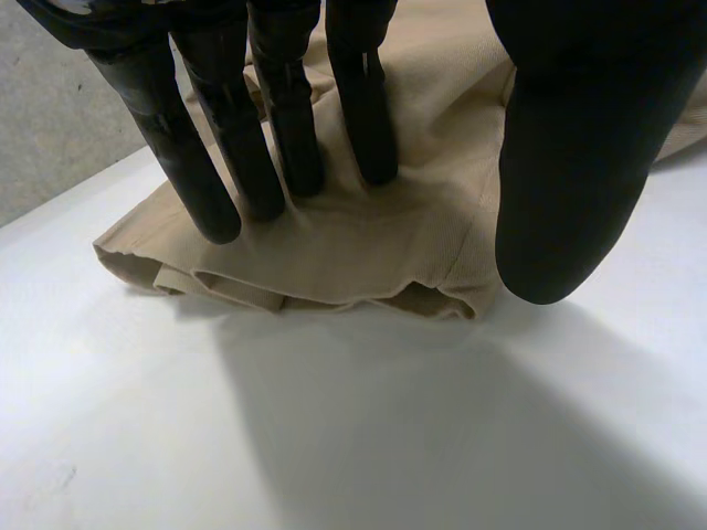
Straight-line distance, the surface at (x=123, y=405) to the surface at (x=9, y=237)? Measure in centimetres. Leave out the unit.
46.4
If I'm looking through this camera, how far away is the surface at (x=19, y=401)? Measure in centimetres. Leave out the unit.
18.6
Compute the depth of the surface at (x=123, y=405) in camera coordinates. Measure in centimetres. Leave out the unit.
15.5
